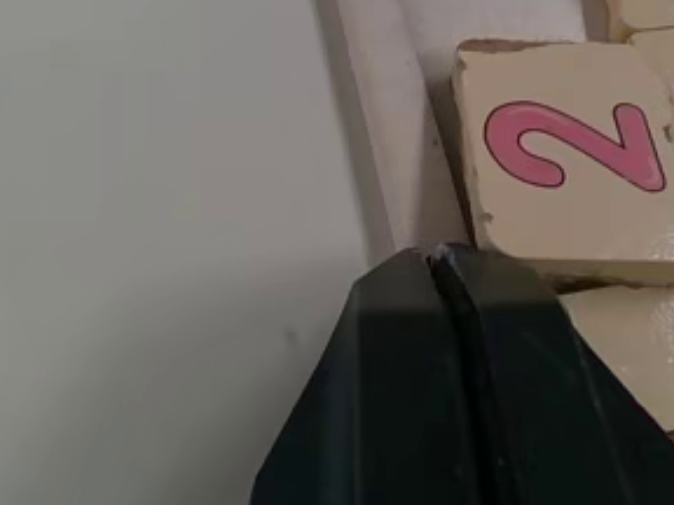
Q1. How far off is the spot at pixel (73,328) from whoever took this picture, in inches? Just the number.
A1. 4.2

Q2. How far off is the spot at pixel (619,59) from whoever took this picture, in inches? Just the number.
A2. 4.7

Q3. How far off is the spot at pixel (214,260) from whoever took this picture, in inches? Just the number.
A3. 4.4

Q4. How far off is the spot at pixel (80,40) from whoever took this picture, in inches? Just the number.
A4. 4.8

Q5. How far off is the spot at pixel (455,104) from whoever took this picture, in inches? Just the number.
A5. 4.8

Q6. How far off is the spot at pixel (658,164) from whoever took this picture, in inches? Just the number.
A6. 4.4

